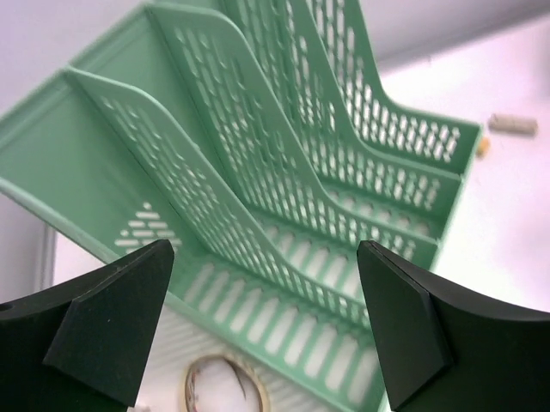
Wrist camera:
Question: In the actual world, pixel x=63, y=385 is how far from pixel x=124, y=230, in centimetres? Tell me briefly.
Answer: roughly 24.1 centimetres

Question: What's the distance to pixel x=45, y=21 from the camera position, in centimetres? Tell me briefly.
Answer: Around 41.4 centimetres.

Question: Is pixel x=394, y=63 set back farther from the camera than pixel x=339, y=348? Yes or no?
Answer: yes

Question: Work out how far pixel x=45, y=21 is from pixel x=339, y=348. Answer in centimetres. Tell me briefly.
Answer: Just about 52.1 centimetres.

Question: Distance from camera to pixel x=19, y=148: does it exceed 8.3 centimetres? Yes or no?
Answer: yes

